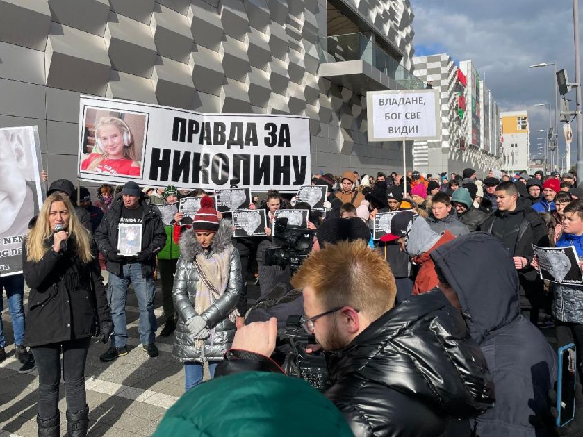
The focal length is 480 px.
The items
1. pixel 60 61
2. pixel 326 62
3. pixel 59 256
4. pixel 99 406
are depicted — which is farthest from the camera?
pixel 326 62

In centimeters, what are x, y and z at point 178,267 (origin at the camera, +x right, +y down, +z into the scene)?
(-91, 39, 384)

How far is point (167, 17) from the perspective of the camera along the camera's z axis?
1236 centimetres

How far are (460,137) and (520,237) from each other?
55.7 metres

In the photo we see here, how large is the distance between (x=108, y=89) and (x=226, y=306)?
27.7 ft

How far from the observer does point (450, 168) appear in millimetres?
51944

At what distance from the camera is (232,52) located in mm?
14750

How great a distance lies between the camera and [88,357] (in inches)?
216

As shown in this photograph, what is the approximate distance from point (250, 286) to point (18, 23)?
6.38 meters

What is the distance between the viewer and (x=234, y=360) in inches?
57.1

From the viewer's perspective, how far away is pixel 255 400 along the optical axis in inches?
26.1

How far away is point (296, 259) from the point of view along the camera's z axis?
13.8 ft

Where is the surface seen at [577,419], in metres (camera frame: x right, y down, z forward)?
(1.43, 1.00, 2.35)

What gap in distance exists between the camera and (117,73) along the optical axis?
10827mm

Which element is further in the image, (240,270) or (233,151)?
(233,151)

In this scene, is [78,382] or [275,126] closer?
[78,382]

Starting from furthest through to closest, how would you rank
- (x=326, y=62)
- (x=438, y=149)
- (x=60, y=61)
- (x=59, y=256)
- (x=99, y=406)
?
(x=438, y=149) > (x=326, y=62) > (x=60, y=61) > (x=99, y=406) > (x=59, y=256)

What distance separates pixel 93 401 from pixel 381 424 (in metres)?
3.97

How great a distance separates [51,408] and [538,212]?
19.5 ft

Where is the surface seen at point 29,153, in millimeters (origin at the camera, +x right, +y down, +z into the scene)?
(-2686, -663, 4913)

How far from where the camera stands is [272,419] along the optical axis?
65cm

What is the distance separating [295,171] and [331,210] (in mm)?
1734

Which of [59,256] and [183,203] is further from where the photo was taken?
[183,203]
